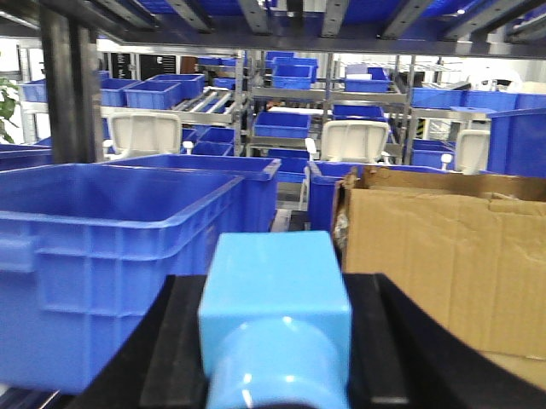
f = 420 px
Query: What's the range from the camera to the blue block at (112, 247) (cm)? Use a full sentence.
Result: Measured from the camera, the blue block at (112, 247) is 31.7 cm away.
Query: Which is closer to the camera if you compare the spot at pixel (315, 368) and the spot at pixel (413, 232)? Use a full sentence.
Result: Of the spot at pixel (315, 368) and the spot at pixel (413, 232), nearest the camera position is the spot at pixel (315, 368).
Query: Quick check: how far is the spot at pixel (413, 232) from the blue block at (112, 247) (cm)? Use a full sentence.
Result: The blue block at (112, 247) lies at a distance from the spot at pixel (413, 232) of about 25.9 cm.
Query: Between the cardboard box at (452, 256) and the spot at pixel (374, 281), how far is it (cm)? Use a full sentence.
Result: The spot at pixel (374, 281) and the cardboard box at (452, 256) are 31.2 cm apart.
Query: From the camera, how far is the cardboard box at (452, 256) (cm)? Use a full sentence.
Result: The range from the camera to the cardboard box at (452, 256) is 38.3 cm.
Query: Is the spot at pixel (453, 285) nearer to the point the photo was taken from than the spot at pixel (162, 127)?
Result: Yes
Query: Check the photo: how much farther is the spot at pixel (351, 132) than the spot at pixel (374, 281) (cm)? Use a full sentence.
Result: From the camera, the spot at pixel (351, 132) is more distant than the spot at pixel (374, 281) by 224.6 cm.
